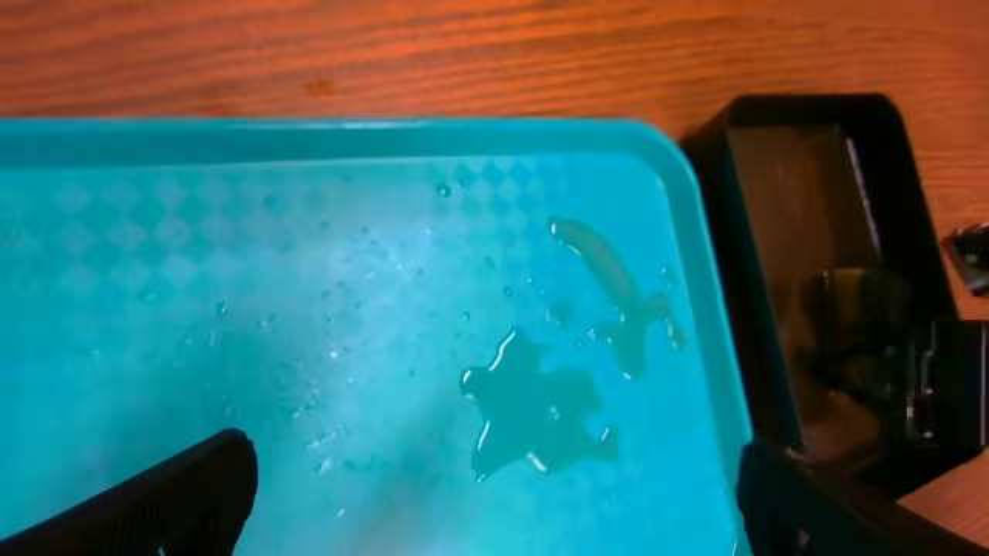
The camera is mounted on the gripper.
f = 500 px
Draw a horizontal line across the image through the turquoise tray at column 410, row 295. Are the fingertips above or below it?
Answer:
Below
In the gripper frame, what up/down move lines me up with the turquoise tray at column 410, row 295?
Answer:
Down by 4.8 centimetres
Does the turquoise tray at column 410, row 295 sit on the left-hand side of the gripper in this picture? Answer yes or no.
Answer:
Yes
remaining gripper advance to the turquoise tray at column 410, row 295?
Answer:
About 15.5 centimetres
